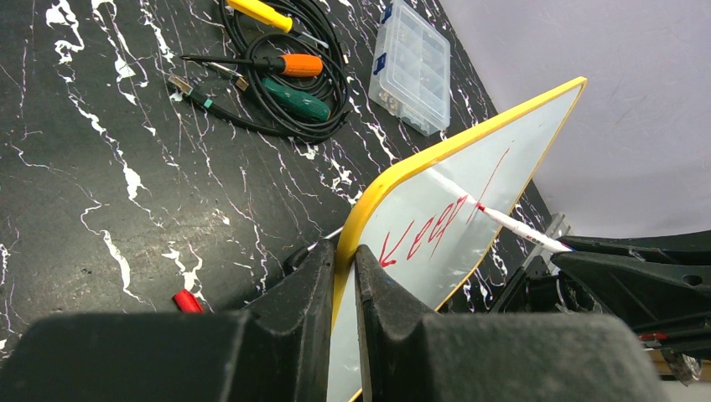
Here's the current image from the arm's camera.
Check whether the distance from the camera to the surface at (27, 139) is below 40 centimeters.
Yes.
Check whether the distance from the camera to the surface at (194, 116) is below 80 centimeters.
Yes.
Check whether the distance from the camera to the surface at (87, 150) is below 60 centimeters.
Yes.
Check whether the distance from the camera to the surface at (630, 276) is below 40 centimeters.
Yes.
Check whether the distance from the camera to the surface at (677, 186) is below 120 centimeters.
Yes.
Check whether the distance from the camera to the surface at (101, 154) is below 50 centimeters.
Yes.
